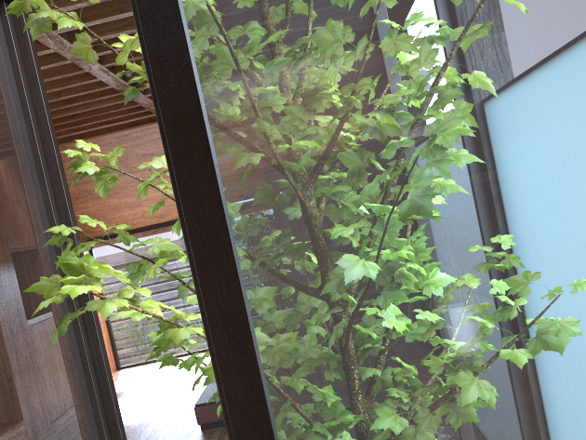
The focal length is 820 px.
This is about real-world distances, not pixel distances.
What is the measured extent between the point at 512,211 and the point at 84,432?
2253 mm

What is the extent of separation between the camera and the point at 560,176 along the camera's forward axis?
3.03ft

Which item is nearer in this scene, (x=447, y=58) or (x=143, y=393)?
(x=447, y=58)

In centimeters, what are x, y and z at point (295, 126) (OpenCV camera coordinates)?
(0, -10, 93)

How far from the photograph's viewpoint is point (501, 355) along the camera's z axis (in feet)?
3.04

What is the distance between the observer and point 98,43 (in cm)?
414

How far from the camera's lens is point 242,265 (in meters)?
0.93

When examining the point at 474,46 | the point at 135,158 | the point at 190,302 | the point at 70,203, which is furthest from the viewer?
the point at 135,158

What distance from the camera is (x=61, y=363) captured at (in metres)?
2.75

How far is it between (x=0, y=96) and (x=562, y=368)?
2319 mm

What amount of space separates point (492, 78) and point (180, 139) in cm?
35

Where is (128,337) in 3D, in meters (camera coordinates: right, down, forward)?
(-1.90, 1.35, 9.41)

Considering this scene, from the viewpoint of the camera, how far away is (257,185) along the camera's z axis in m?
0.93

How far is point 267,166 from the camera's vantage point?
93cm

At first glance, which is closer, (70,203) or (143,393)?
(70,203)

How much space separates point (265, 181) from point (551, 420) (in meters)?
0.42

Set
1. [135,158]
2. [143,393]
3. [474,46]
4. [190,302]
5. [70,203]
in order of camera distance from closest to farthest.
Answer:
[474,46] → [190,302] → [70,203] → [143,393] → [135,158]

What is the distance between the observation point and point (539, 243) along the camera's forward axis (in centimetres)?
92

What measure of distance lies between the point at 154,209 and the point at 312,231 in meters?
1.53

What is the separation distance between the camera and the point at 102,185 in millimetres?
2504

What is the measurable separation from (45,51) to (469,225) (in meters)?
3.35

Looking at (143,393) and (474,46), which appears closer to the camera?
(474,46)

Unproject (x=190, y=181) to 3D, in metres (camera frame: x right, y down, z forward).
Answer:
(-0.11, -0.04, 0.91)
